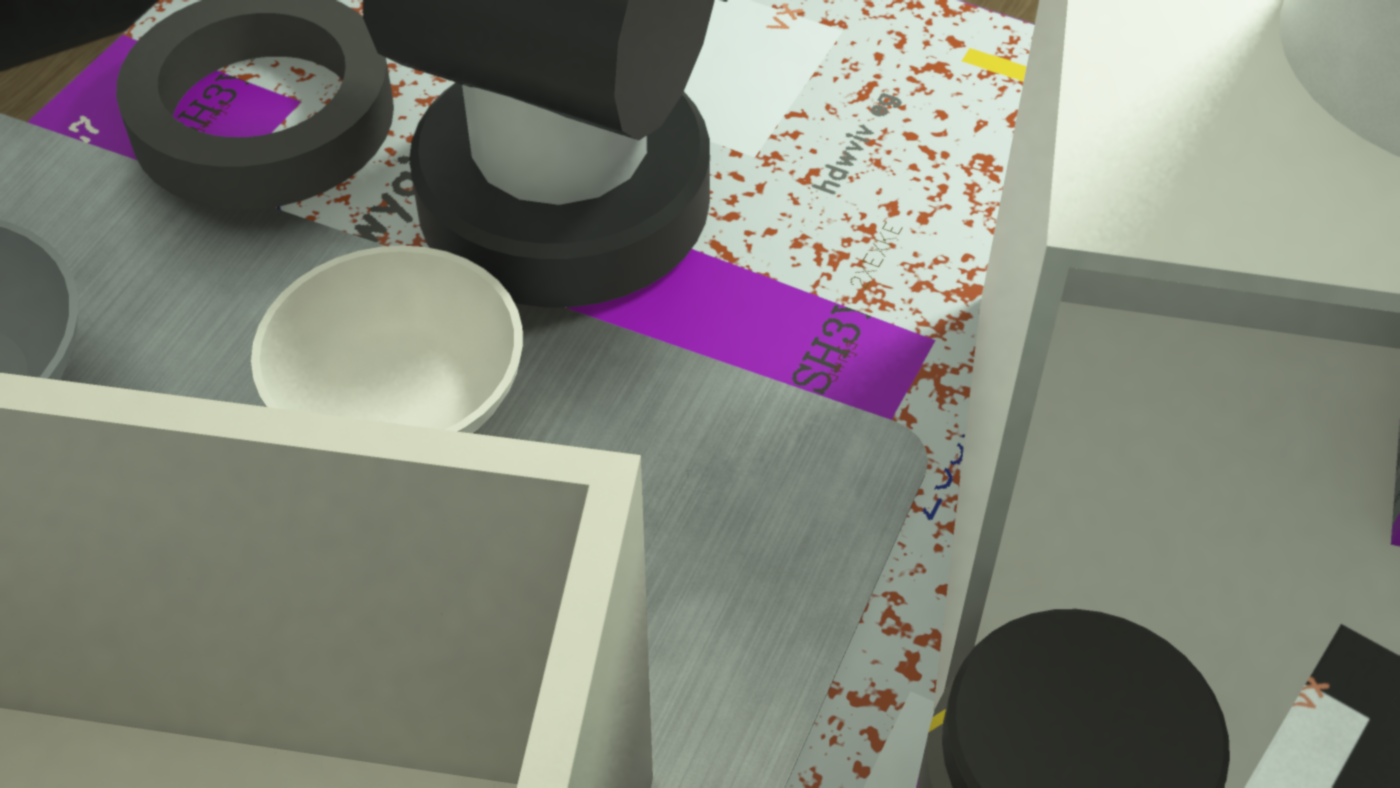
Find the real distance, not the image one, between the surface at (945, 508) and the bowl seen at (391, 340). Give it in centimeters. Reply in plain English. Answer: Roughly 21.4 centimeters in a straight line.
Roughly how far is the surface at (1037, 71) from the surface at (1240, 760) in the actual scene in centimeters? Reply in plain English. Answer: I'd say 22.4 centimeters.
What is the Euclidean distance between the surface at (464, 207) and the surface at (137, 126) in centimeters? Reply in plain English. Answer: About 14.7 centimeters, straight-line.
How far apart are the surface at (1197, 79) and the surface at (583, 312) in real space, point to point in centimeters? Reply in plain English. Answer: It's about 31.5 centimeters.
Camera-to-bowl seen at (391, 340) range in centimeters? Reply in plain English. Answer: I'd say 65.5 centimeters.
From where the camera stands, is the surface at (464, 207) or the surface at (1037, 71) closer? Reply in plain English. Answer: The surface at (1037, 71), it seems.
